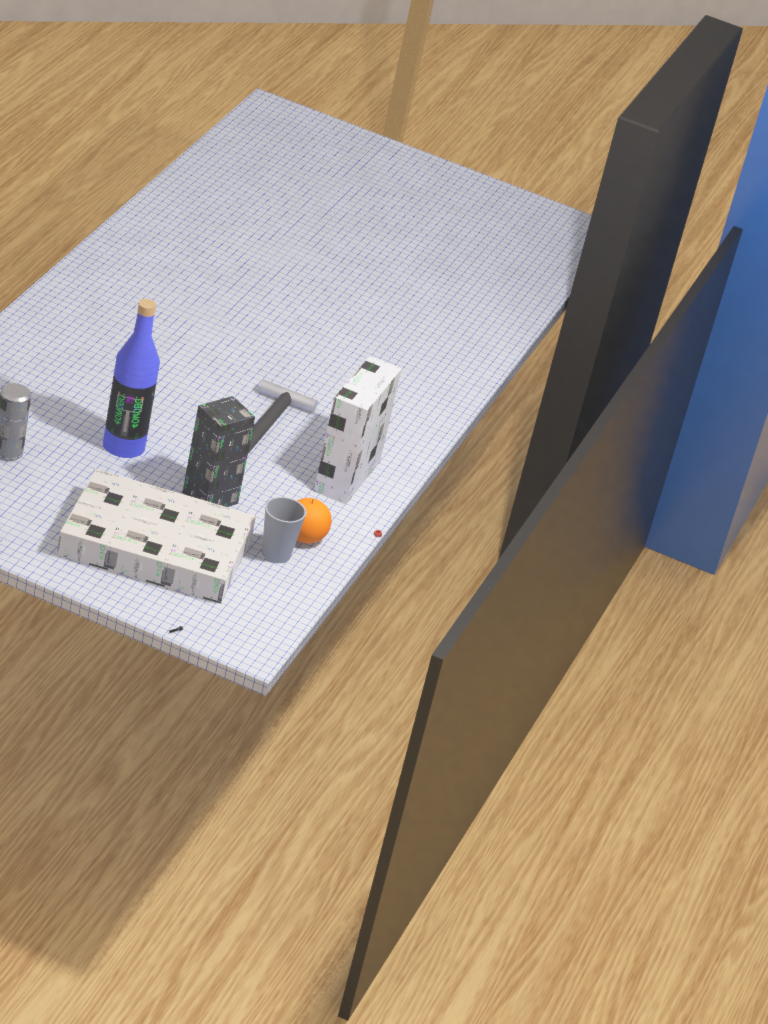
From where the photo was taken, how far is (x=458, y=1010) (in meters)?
4.85

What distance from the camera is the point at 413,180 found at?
19.306ft

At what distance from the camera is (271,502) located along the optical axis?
15.476ft

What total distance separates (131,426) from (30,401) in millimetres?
189

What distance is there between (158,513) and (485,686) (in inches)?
24.98

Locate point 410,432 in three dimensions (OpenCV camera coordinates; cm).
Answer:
(4.9, -14.7, 513.0)

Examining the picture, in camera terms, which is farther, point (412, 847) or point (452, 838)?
point (452, 838)

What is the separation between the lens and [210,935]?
4883 millimetres

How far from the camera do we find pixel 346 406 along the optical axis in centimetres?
480.4

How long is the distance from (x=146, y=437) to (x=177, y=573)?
0.39 metres

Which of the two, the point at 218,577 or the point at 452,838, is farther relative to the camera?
the point at 452,838

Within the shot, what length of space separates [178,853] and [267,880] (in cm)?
16.9

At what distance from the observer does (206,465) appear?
4.76 metres

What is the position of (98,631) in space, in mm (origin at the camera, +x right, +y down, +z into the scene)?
(-563, 236, 5486)

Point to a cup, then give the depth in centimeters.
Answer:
(281, 528), 468.3 centimeters

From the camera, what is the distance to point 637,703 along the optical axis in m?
5.63

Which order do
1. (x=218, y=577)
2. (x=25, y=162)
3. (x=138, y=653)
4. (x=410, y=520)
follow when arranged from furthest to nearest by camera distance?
(x=25, y=162) → (x=410, y=520) → (x=138, y=653) → (x=218, y=577)

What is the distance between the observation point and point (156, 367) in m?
4.81
